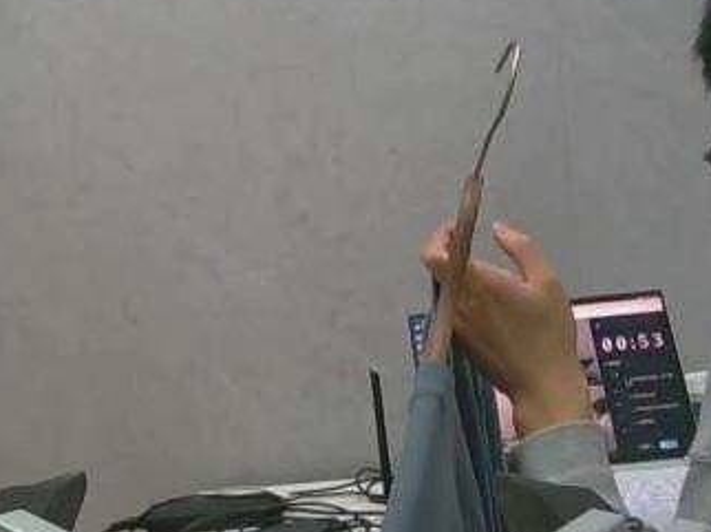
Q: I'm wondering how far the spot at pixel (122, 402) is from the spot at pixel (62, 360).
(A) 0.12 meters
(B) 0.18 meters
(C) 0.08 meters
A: (A) 0.12 meters
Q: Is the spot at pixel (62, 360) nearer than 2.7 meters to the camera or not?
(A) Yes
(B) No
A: (A) Yes
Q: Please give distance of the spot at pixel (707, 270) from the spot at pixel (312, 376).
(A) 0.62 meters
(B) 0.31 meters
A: (A) 0.62 meters
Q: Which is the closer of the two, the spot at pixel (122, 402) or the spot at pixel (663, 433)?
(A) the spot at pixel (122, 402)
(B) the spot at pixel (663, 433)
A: (B) the spot at pixel (663, 433)
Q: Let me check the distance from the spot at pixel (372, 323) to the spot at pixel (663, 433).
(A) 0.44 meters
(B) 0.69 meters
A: (A) 0.44 meters
